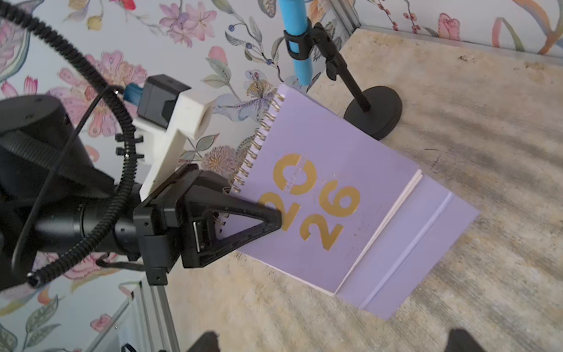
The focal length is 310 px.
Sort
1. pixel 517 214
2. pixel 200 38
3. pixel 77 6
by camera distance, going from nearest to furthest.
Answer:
pixel 517 214
pixel 77 6
pixel 200 38

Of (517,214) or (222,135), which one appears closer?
(517,214)

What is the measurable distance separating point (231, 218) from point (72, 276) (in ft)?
2.146

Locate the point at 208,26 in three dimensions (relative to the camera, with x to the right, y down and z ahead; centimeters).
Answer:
(-13.8, -27.6, 64.1)

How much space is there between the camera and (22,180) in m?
0.243

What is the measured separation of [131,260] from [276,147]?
0.149 meters

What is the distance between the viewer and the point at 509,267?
1.009 feet

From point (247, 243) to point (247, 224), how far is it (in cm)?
1.8

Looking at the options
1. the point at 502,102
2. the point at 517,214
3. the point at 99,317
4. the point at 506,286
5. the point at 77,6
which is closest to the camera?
the point at 506,286

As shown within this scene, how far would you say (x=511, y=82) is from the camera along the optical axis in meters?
0.399

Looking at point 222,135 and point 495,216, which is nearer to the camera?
point 495,216

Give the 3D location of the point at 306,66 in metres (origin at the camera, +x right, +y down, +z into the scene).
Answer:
(0.044, -0.168, 0.506)

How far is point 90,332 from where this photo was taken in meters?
0.823

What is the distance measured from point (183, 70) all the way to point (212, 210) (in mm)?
471

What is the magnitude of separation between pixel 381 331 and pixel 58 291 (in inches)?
28.30

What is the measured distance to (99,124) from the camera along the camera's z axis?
2.077 ft

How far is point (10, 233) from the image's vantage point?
0.840 ft

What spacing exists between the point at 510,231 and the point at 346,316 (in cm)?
23.2

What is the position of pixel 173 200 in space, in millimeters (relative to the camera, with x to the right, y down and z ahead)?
(-80, 17, 251)

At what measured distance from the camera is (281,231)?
28.0 cm

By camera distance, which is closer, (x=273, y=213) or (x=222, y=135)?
(x=273, y=213)

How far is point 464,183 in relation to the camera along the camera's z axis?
0.383 m

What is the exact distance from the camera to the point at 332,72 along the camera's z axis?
454 mm
